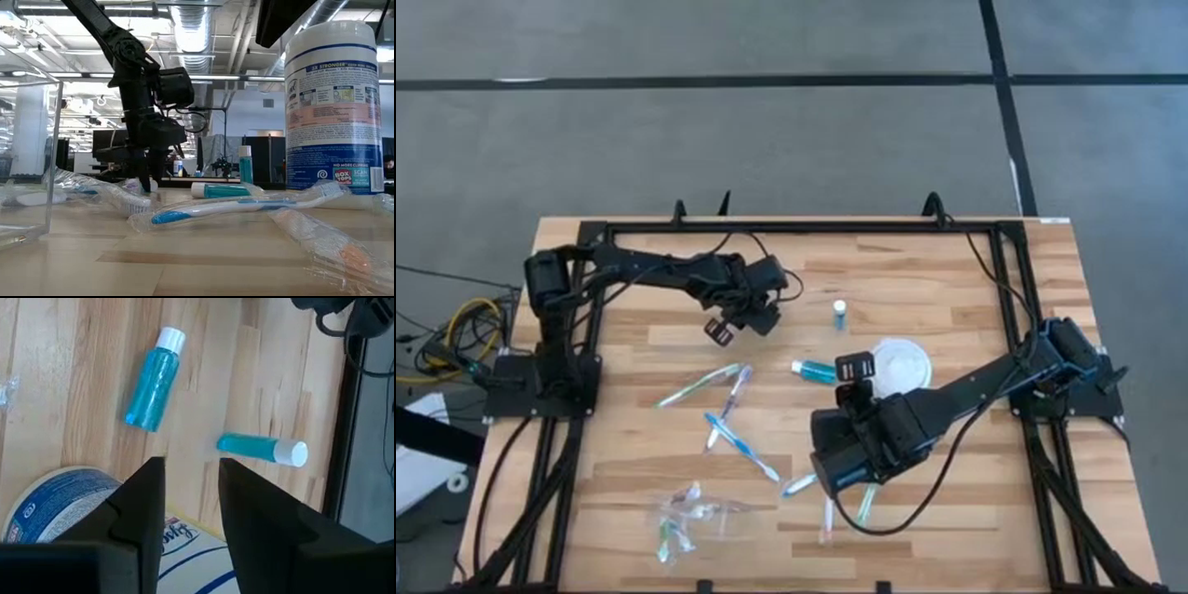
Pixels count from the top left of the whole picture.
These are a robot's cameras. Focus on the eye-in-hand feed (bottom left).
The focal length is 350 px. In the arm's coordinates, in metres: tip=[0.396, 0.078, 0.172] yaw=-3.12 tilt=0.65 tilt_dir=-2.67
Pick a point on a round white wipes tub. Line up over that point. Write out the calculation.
Round white wipes tub: at (56, 499)
Going straight down, the gripper lands at: (32, 418)
Gap right in the picture: about 0.001 m
Gap up in the picture: about -0.048 m
Picture right, in the arm's axes = (cos(yaw), sin(yaw)) = (cos(-3.12), sin(-3.12)) = (-1.000, -0.022)
Picture up, in the arm's axes = (-sin(yaw), cos(yaw)) = (0.022, -1.000)
Move = gap right * picture right + gap up * picture up = 0.001 * (-1.000, -0.022) + (-0.048) * (0.022, -1.000) = (-0.002, 0.048) m
New position = tip + move = (0.396, 0.078) + (-0.002, 0.048) = (0.394, 0.126) m
Distance to move = sqrt((-0.002)^2 + 0.048^2) = 0.048 m
Lined up already (within 0.02 m)? 0.048 >= 0.02, so no
